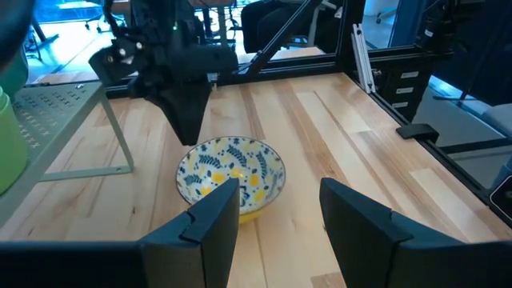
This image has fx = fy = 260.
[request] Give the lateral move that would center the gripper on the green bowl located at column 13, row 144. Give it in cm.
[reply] left 18.0 centimetres
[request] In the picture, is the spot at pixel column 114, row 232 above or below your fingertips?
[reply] below
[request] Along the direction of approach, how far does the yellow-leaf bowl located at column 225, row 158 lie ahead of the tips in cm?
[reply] 22.1 centimetres
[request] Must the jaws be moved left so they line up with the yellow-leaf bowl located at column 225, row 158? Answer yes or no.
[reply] yes
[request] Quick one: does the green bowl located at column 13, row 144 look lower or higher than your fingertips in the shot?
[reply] higher
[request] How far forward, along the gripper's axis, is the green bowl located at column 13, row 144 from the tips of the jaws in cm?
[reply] 7.1 centimetres
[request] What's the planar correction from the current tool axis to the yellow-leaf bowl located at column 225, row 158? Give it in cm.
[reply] left 5.4 centimetres, down 7.7 centimetres
